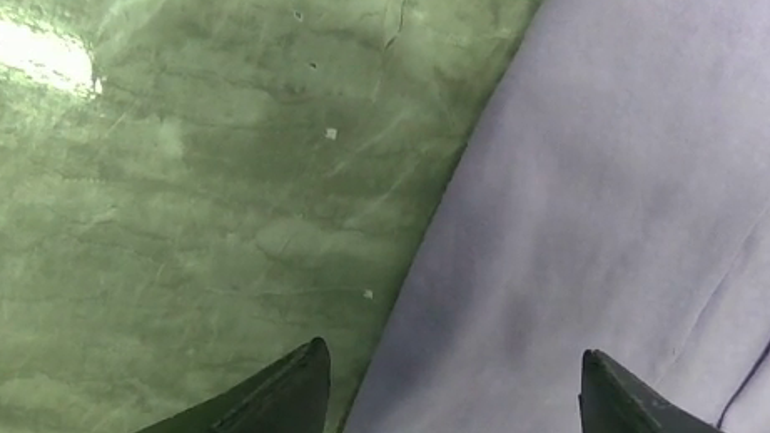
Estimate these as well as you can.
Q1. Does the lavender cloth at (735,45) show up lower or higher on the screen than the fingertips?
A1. Higher.

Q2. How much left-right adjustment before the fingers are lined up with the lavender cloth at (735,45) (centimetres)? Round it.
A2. 7 cm right.

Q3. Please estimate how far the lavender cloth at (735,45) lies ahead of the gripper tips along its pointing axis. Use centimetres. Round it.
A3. ~8 cm.

